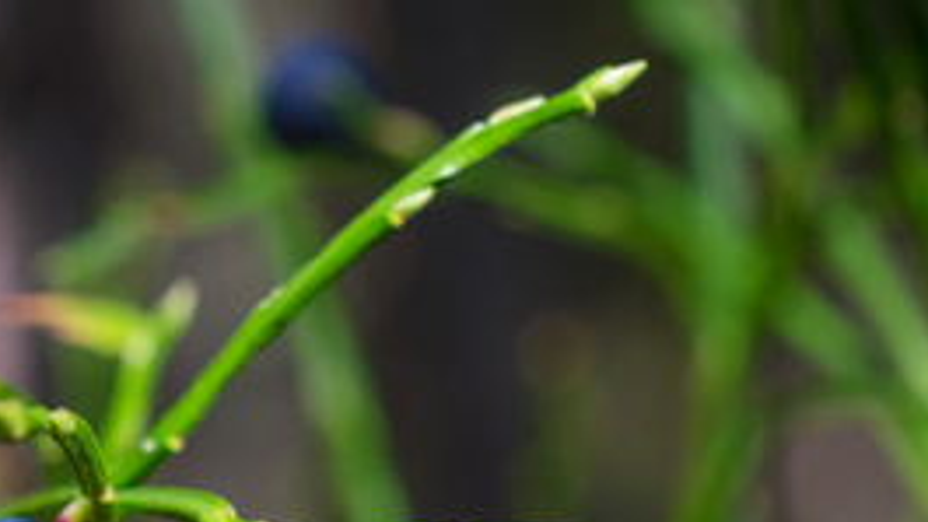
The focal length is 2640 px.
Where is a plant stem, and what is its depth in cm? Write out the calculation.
Pixel: (358, 246)
Edge pixels: (113, 464), (639, 64)
Size in the image = sqrt((639 - 113)^2 + (464 - 64)^2) = 661 px
Real size ≈ 2.6 cm
Depth = focal length * real size / size in the image = 2640 * 2.6 / 661 = 10.4 cm
